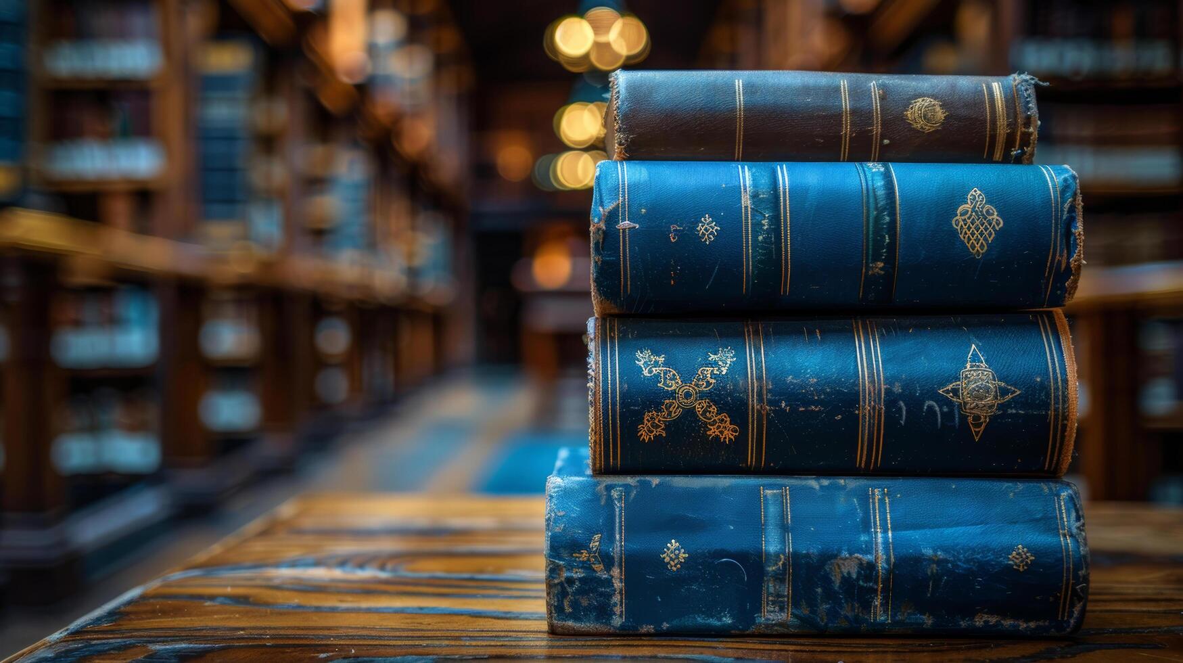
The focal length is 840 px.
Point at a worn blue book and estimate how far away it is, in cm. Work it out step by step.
Position in the image: (815, 554)
Endpoints: (550, 549), (1085, 559)
Apparent span = √((1085 - 550)² + (559 - 549)²) = 535 px
Physical span ≈ 24.1 cm
Depth = focal length × physical span / apparent span = 840 × 24.1 / 535 = 37.8 cm
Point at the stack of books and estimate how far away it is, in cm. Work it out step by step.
Position in the image: (826, 364)
Endpoints: (788, 630), (868, 76)
Apparent span = √((868 - 788)² + (630 - 76)²) = 560 px
Physical span ≈ 25.4 cm
Depth = focal length × physical span / apparent span = 840 × 25.4 / 560 = 38.1 cm
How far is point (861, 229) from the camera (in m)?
0.385
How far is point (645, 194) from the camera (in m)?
0.383
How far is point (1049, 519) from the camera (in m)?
0.378
